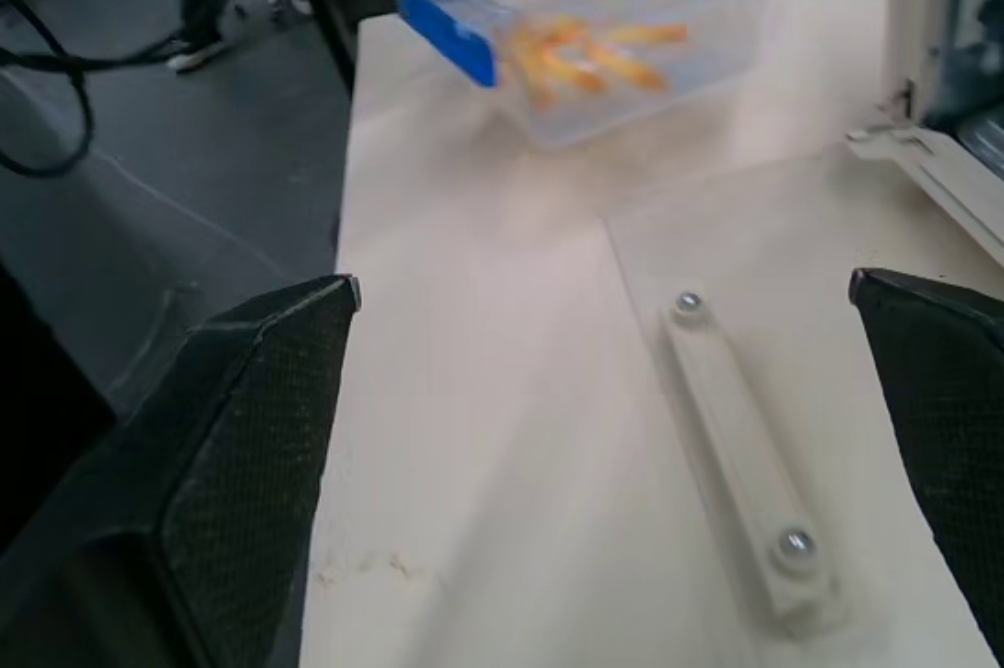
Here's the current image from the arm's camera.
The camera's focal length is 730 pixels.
Query: The white bar handle length? Tell me briefly.
Result: Probably 4.8 inches.
Query: Work out how far the white bar handle is from the camera's viewpoint. Answer in a sentence.
Result: It's about 9.2 inches away.
